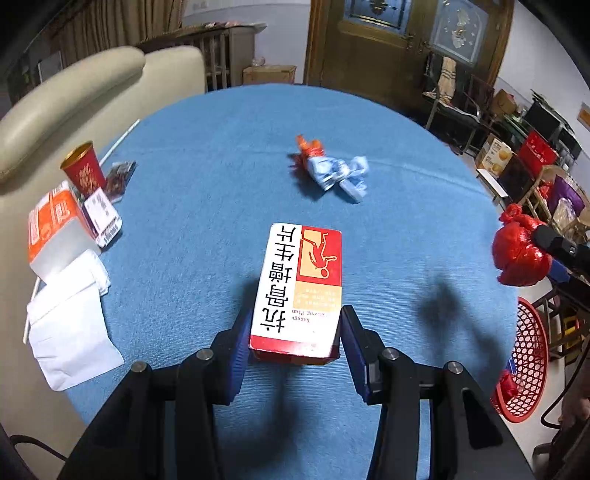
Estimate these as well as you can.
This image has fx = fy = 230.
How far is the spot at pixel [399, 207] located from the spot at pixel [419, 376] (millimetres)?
254 millimetres

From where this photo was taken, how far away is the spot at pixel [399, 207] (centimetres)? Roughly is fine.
27 centimetres

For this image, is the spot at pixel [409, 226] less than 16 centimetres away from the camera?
nope

